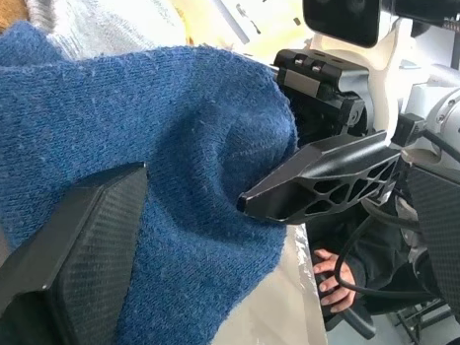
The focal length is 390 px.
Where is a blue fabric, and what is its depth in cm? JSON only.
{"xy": [36, 120], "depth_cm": 8.2}
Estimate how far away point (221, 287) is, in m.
0.10
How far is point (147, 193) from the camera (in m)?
0.11
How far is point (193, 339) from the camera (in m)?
0.09
